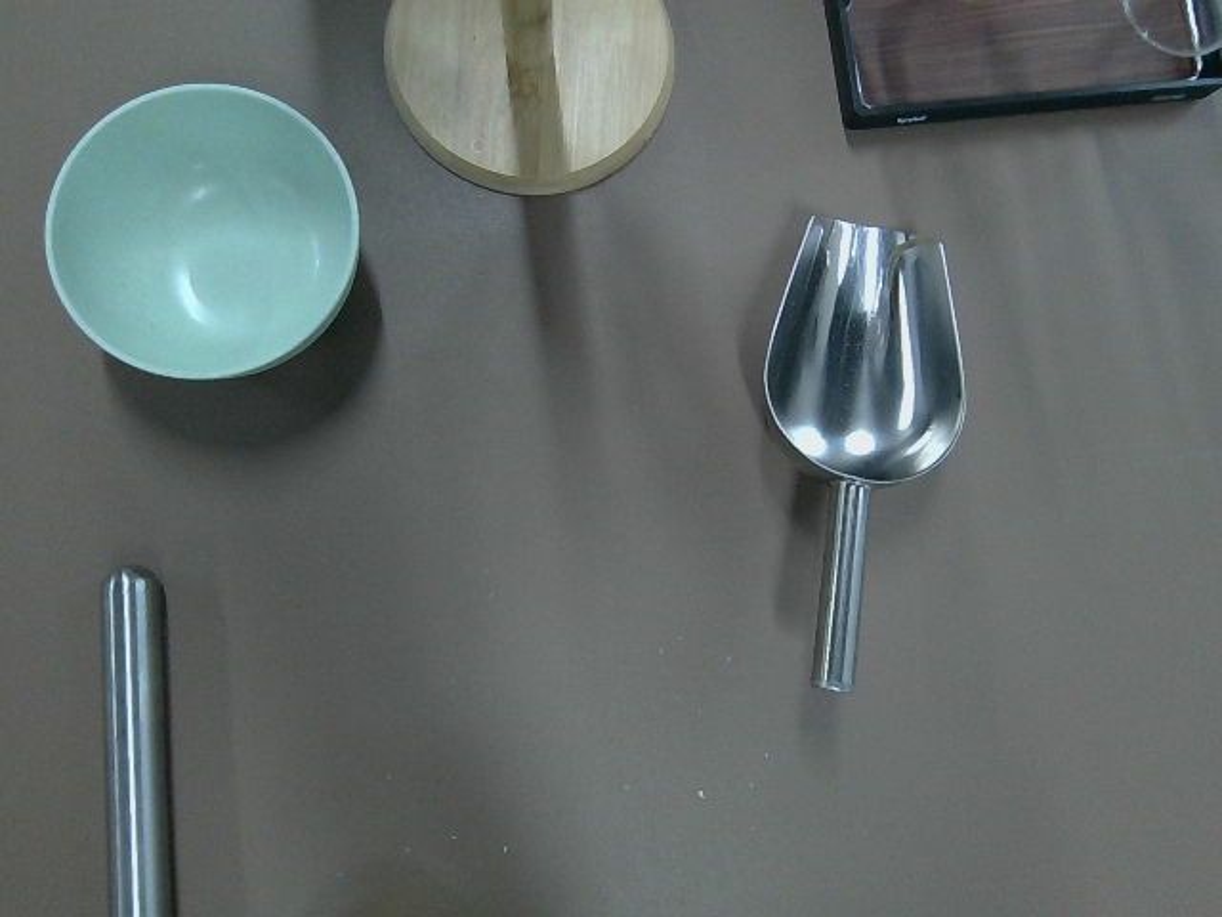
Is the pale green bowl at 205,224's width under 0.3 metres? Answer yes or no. yes
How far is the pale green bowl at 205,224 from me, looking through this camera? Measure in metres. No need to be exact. roughly 0.44 metres
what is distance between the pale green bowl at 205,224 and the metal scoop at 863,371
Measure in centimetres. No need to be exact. roughly 33 centimetres
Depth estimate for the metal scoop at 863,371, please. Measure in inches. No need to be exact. roughly 17 inches
